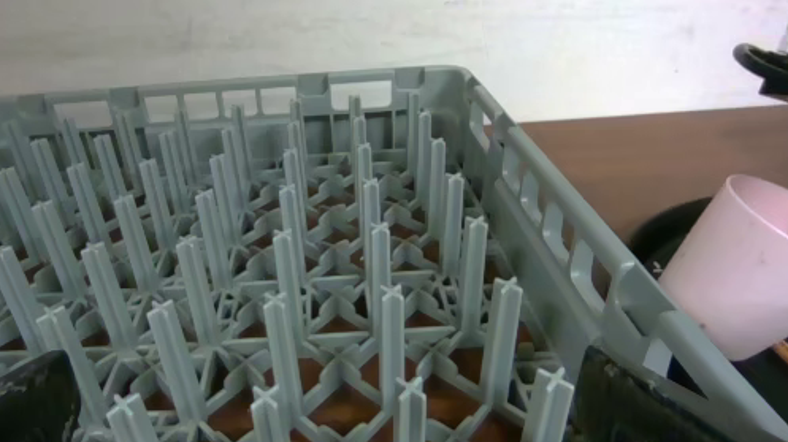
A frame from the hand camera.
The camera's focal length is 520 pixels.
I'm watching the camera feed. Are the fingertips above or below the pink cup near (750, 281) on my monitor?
Below.

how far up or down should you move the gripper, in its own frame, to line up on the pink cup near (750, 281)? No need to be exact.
3 in down.

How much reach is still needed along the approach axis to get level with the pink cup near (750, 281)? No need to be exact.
5 in.

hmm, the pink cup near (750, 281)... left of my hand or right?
Right.

